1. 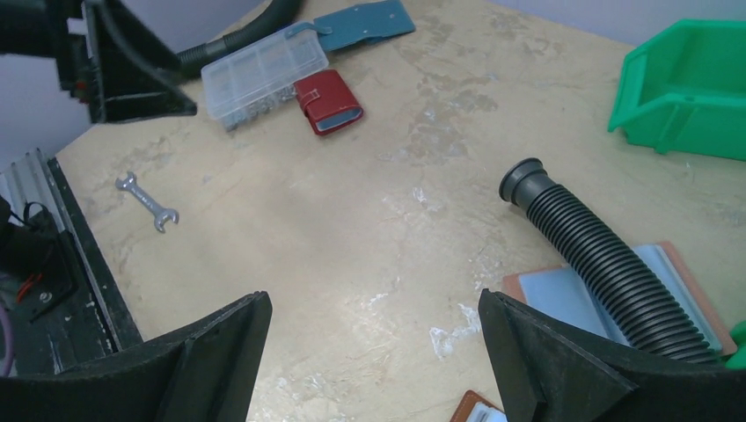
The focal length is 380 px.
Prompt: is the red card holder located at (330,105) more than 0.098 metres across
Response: No

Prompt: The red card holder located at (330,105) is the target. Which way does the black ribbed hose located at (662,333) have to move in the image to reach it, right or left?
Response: Left

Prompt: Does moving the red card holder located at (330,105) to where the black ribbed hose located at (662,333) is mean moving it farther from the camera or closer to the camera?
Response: Closer

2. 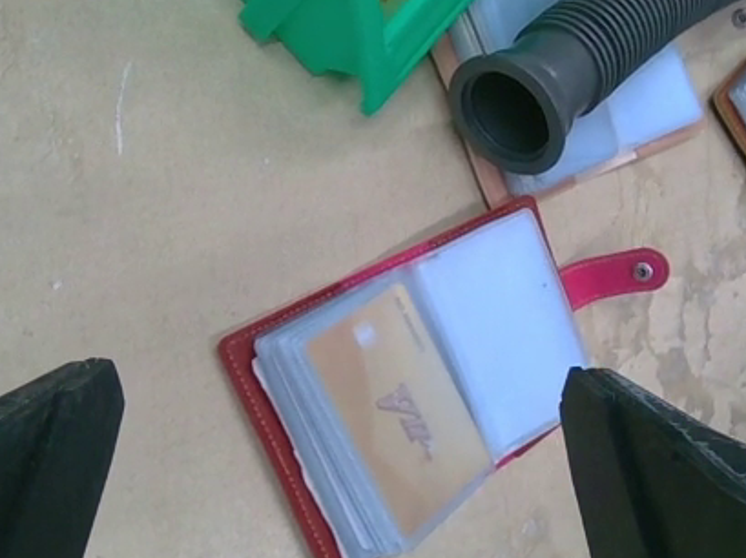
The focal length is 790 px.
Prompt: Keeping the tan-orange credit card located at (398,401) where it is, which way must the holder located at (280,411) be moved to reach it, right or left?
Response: Right

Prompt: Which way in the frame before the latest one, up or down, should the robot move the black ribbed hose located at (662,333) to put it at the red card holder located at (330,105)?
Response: Up

